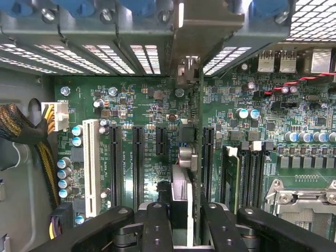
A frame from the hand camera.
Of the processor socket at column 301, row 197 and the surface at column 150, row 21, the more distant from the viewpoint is the processor socket at column 301, row 197.
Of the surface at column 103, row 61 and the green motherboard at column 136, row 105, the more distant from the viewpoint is the green motherboard at column 136, row 105.
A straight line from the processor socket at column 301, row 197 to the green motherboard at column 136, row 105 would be 17.4cm long.
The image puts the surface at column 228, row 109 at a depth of 18.4cm.
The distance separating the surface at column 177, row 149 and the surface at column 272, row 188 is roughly 9.6cm.
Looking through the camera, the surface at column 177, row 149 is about 18.8cm away.
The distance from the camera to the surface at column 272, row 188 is 19.1cm.
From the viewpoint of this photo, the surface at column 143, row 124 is 18.5cm away.
